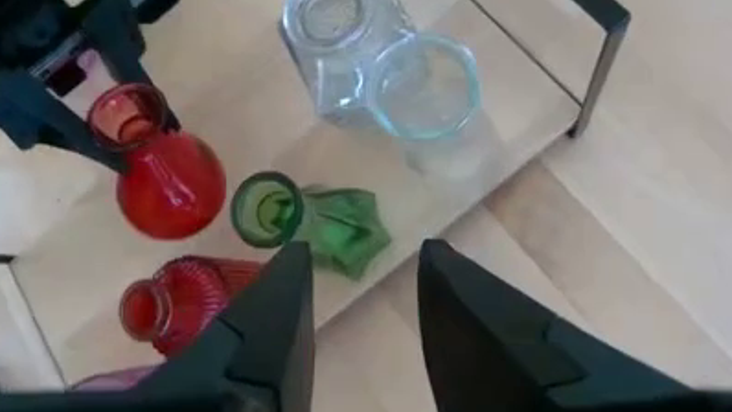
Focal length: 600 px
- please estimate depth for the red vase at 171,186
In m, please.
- about 0.304 metres
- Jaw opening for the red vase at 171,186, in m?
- about 0.045 metres
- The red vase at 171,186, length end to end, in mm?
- about 86 millimetres
